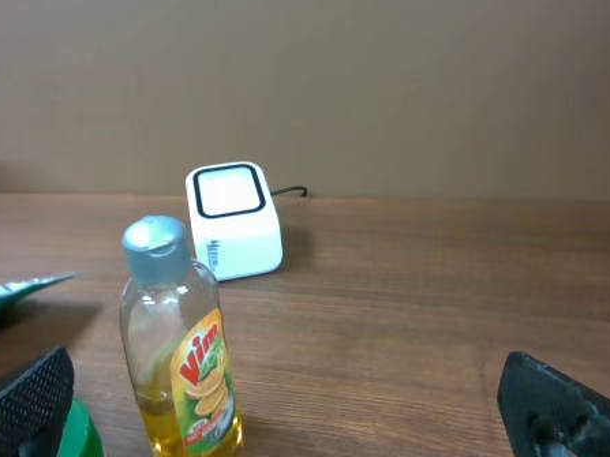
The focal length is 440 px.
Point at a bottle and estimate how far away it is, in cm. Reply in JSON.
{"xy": [173, 340], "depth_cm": 23.1}
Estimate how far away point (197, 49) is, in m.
0.58
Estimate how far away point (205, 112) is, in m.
0.62
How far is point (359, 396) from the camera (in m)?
0.32
